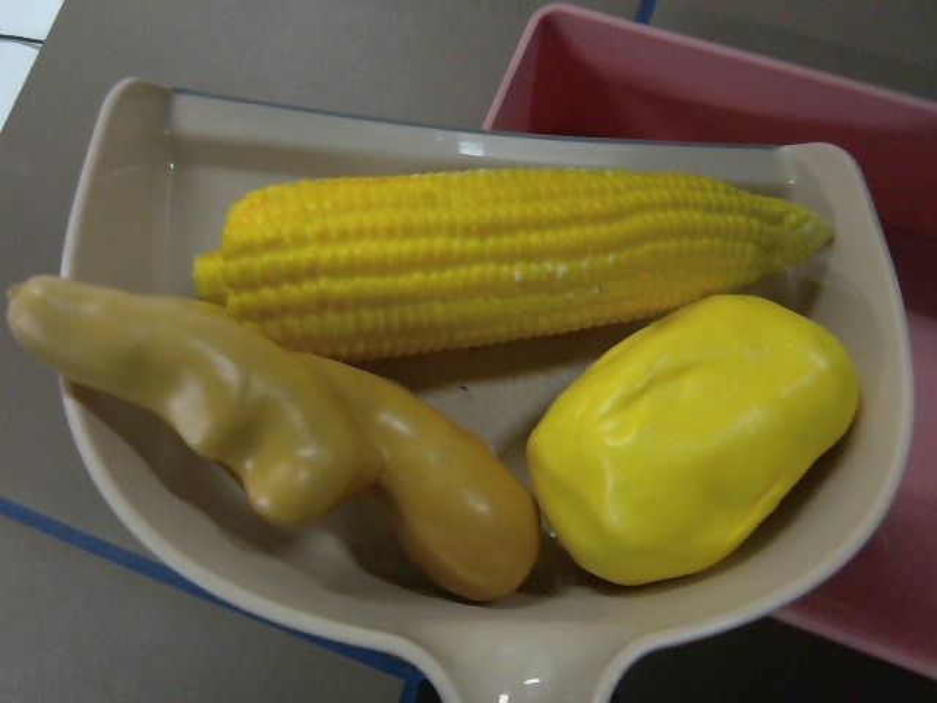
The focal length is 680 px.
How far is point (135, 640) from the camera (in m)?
0.409
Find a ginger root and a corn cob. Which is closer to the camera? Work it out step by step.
Ginger root: at (295, 425), depth ≈ 14.4 cm
Corn cob: at (498, 257), depth ≈ 17.3 cm
Comparison: 14.4 < 17.3
Closer: ginger root
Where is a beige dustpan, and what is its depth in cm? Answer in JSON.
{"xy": [133, 163], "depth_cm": 20.3}
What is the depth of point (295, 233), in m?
0.165
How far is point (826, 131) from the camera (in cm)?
34.6
